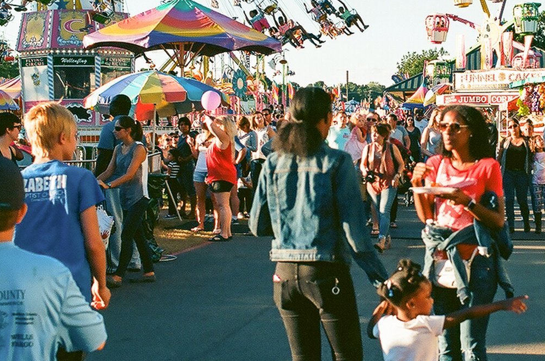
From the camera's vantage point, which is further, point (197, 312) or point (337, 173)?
point (197, 312)

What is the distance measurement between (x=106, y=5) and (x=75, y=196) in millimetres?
26064

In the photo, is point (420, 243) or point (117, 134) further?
point (420, 243)

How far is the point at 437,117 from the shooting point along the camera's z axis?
4.84m

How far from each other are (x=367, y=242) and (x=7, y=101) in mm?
34149

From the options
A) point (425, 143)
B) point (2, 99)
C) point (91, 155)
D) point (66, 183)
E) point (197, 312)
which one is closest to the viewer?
point (66, 183)

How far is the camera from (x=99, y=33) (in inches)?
711

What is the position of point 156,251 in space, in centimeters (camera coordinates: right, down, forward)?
(-142, 87, 1104)

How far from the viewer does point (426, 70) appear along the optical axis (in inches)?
2810

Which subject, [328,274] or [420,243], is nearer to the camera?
[328,274]

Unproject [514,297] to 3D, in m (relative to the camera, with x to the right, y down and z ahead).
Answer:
(1.06, 0.52, 3.82)

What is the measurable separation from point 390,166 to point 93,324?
9537mm

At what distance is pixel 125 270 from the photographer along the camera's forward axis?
9886 millimetres

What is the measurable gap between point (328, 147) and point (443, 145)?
89 centimetres

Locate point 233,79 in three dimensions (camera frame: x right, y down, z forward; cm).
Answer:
(-175, -461, 4032)

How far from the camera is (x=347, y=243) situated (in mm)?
4137

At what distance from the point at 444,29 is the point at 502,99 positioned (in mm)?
22562

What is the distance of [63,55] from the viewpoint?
30002 millimetres

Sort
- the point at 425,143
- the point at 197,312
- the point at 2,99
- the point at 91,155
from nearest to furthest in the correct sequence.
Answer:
1. the point at 197,312
2. the point at 425,143
3. the point at 91,155
4. the point at 2,99

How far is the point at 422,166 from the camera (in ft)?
15.9

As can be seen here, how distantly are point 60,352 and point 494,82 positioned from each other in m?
22.6

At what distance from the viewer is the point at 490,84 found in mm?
25301

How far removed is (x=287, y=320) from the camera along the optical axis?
4.24 metres
